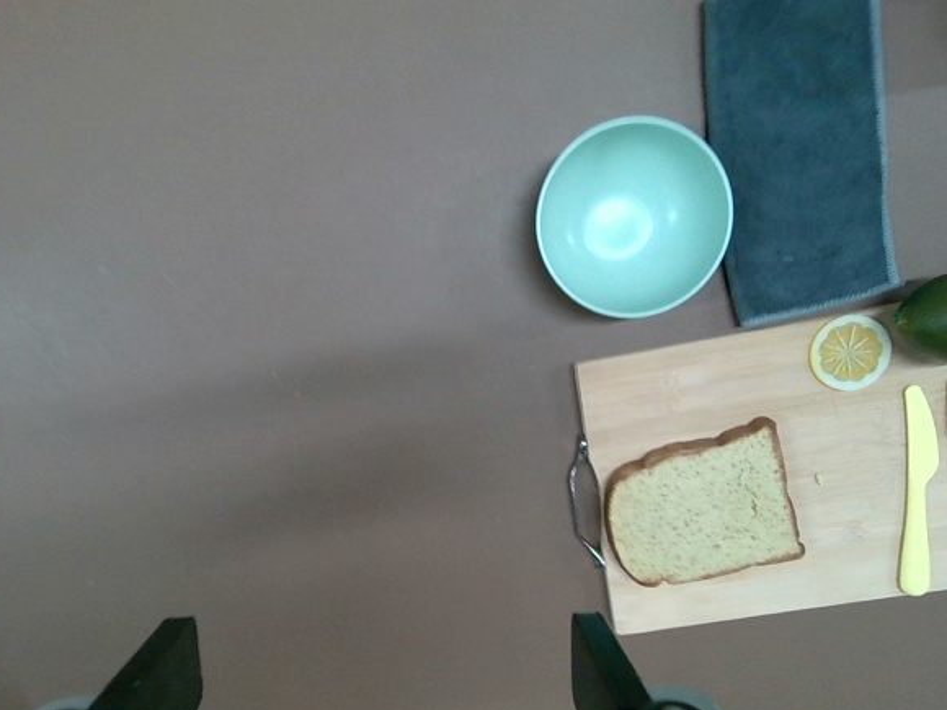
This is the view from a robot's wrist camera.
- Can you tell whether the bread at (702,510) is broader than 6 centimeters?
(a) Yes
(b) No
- a
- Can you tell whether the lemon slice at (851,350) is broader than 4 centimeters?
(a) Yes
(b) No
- a
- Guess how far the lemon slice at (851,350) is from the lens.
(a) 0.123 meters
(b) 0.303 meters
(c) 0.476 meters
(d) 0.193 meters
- c
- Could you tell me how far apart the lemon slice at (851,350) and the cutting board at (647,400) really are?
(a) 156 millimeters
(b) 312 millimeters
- a
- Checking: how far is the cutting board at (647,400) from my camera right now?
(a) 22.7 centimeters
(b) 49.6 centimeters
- b
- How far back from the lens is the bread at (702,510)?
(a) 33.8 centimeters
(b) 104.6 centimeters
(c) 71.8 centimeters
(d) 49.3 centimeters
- d
